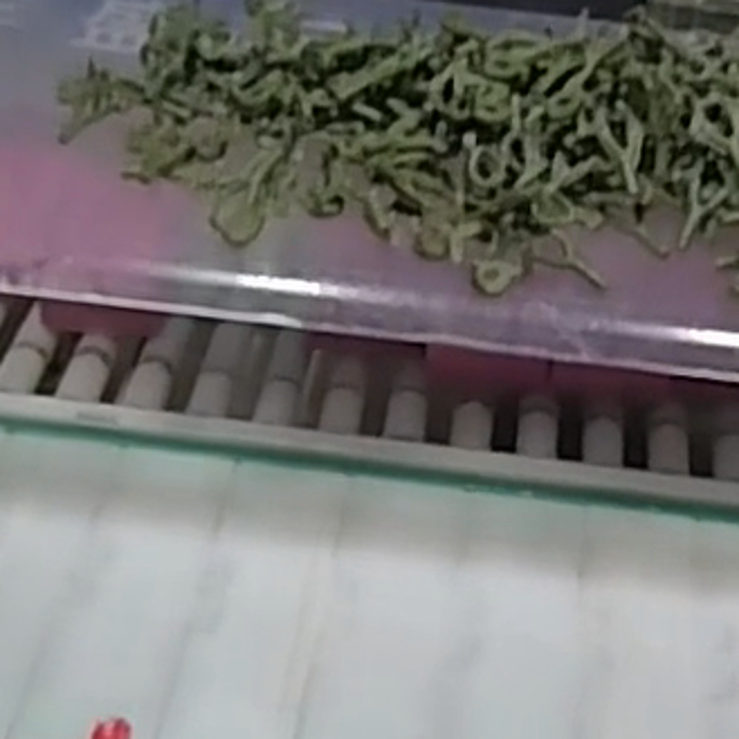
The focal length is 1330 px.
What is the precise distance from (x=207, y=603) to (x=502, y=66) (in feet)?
0.597

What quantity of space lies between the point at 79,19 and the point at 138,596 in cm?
20.4

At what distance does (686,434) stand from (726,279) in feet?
0.365

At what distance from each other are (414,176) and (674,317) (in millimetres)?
86

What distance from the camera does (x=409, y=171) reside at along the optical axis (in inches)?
15.20

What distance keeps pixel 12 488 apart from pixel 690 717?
217mm

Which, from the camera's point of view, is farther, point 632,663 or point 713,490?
point 713,490

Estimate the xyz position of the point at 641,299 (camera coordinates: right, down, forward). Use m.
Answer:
(0.077, -0.020, 0.369)

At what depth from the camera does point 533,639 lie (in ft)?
1.285

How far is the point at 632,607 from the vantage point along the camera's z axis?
401 mm

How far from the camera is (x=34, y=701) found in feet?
1.225

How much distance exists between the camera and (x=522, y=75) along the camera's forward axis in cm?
39.5

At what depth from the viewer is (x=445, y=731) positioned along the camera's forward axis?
37.1 centimetres

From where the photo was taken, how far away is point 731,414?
0.477m

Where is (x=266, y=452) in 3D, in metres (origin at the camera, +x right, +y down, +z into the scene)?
(-0.034, 0.027, 0.446)

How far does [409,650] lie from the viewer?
389 mm

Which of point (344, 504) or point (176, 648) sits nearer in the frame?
point (176, 648)

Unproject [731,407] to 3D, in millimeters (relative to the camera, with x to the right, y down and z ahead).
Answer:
(132, 14, 479)

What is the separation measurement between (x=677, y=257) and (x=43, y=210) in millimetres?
246

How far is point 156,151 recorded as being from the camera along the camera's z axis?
0.403m

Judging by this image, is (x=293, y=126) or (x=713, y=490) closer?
(x=293, y=126)
